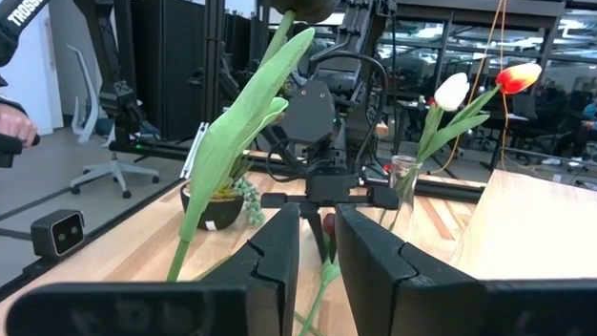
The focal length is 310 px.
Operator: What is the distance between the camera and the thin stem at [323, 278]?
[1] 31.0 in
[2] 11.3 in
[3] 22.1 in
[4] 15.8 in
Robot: [4] 15.8 in
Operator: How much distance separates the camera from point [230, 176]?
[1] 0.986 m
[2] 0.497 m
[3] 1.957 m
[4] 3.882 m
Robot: [2] 0.497 m
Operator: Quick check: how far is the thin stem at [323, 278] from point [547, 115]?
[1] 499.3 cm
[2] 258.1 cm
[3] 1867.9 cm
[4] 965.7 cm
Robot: [1] 499.3 cm
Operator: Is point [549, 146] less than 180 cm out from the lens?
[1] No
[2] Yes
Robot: [1] No
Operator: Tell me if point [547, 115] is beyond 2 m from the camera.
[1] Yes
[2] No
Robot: [1] Yes
